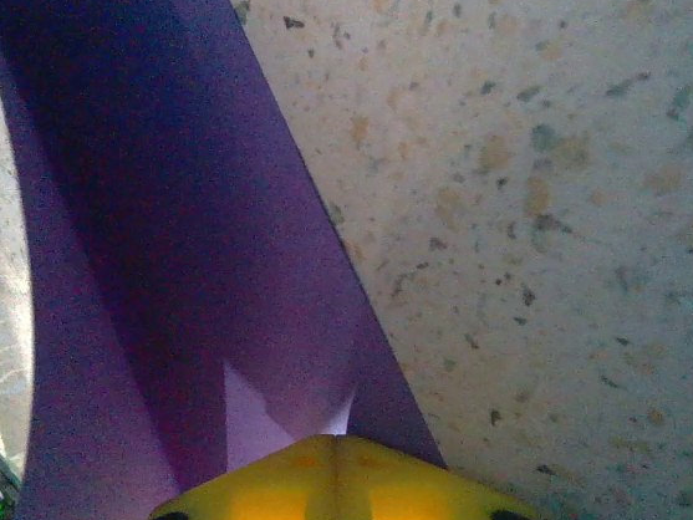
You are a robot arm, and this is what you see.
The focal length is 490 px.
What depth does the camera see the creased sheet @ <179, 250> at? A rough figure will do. About 0.11 meters.
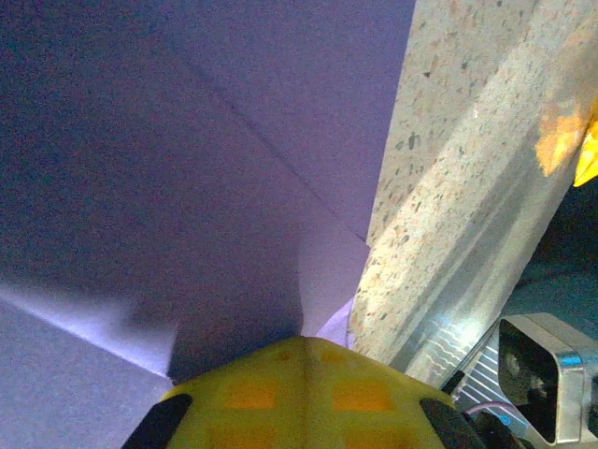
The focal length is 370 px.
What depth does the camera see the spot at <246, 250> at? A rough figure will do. About 0.06 meters.
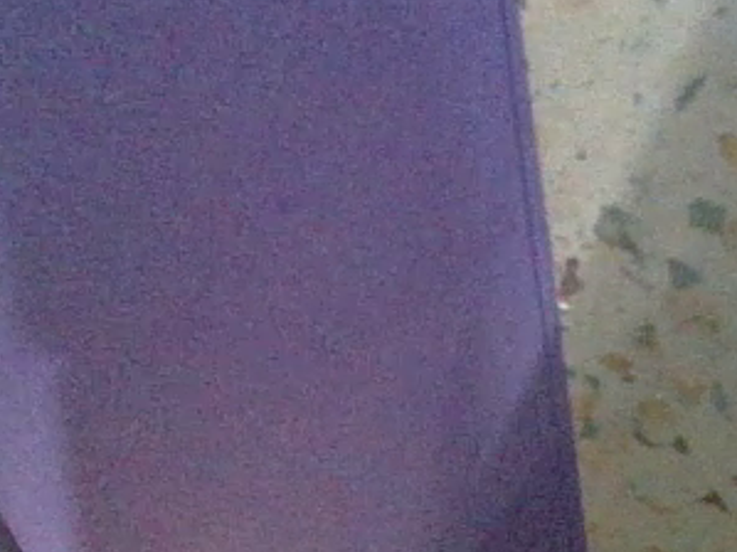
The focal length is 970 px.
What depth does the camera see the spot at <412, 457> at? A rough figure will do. About 0.08 meters.
